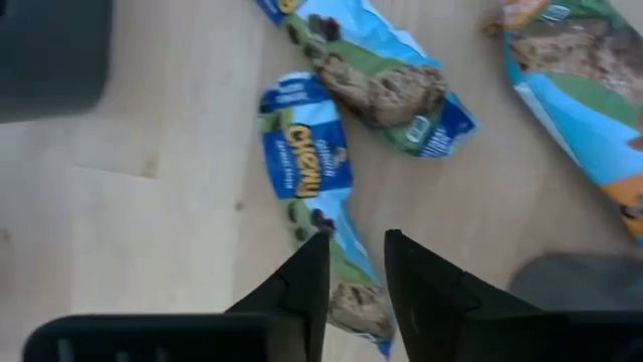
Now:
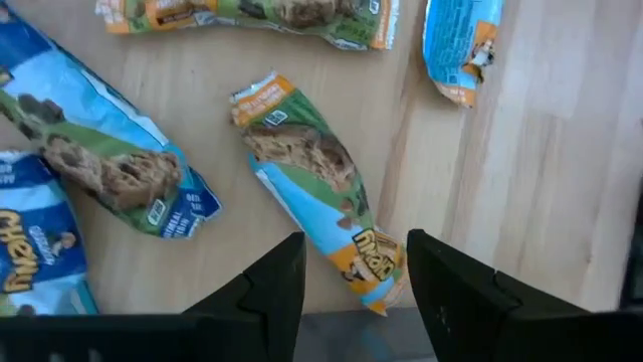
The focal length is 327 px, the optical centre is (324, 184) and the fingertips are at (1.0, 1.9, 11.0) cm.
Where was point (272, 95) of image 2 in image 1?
out of view
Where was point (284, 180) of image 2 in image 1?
[555, 93]
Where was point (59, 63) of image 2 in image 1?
out of view
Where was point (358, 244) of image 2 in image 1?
out of view
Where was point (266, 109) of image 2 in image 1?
[540, 4]
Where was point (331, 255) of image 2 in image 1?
[607, 185]
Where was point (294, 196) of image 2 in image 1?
[565, 112]
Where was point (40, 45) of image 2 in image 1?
out of view
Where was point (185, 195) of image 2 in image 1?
[449, 110]
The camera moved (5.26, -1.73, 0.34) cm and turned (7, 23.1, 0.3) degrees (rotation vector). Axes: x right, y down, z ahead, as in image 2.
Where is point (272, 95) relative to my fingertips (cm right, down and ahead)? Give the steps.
In image 1: out of view, so can't triangulate
Estimated depth ≈ 15.4 cm
Right of the camera = (x - centre x) · depth / focal length = (272 - 324) · 15.4 / 327 = -2.4 cm
Down from the camera = (y - centre y) · depth / focal length = (95 - 184) · 15.4 / 327 = -4.2 cm
Offset = (right, down, depth) - fingertips = (-2.4, -4.2, 15.4) - (1.0, 1.9, 11.0) = (-3.4, -6.1, 4.4) cm
If I closed now, would that point be between the fingertips? no
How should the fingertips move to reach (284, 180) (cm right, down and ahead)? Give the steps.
In image 1: (555, 93)
Lens distortion: small
Corrected for the turn = (555, 93) rotated by (-7, -23.1, -0.3) degrees = (391, 146)
Shift in x = 391 - 284 = 107 px
Pixels from centre = 391 - 324 = 67 px
Depth = (focal length · move right - pixels from centre · move ahead) / shift = (327 · 5.26 - 67 · 0.34) / 107 = (1720.02 - 22.78) / 107 = 1697.24 / 107 = 15.9 cm
Right of the camera = (x - centre x) · depth / focal length = (284 - 324) · 15.9 / 327 = -1.9 cm
Down from the camera = (y - centre y) · depth / focal length = (180 - 184) · 15.9 / 327 = -0.2 cm
Offset = (right, down, depth) - fingertips = (-1.9, -0.2, 15.9) - (1.0, 1.9, 11.0) = (-2.9, -2.1, 4.9) cm
If I closed now, would that point be between the fingertips? no
